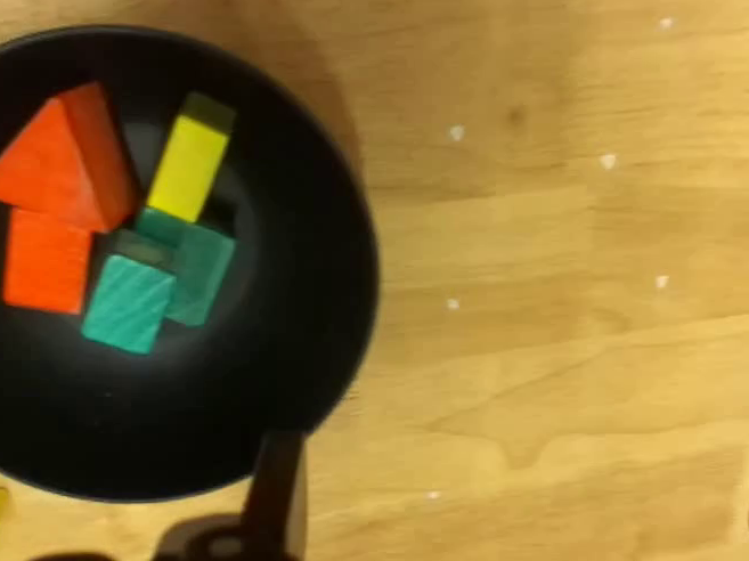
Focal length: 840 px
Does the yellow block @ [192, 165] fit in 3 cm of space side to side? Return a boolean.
True

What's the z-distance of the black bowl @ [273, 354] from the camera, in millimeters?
Close to 352 mm.

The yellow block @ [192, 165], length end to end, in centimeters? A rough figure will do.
around 4 cm

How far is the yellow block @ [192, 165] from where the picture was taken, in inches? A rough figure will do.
That's 12 in.

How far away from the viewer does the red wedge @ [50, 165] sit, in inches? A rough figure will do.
11 in.

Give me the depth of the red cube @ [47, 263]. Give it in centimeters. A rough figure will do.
Estimated at 30 cm.

